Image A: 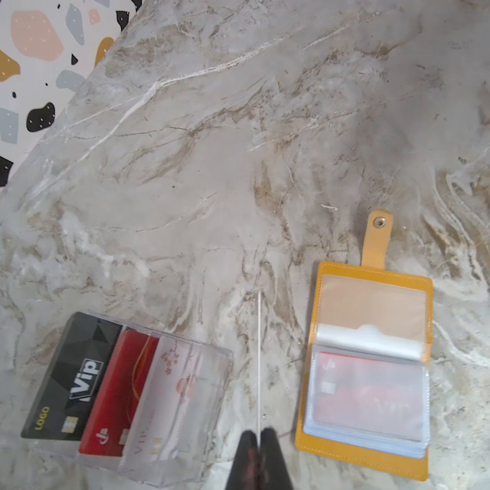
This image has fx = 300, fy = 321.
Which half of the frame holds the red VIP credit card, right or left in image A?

left

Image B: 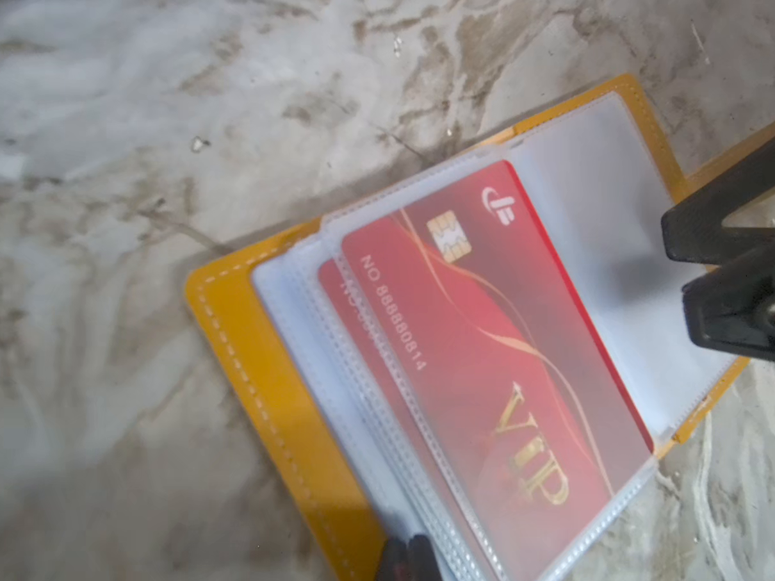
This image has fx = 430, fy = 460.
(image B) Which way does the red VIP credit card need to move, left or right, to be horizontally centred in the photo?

left

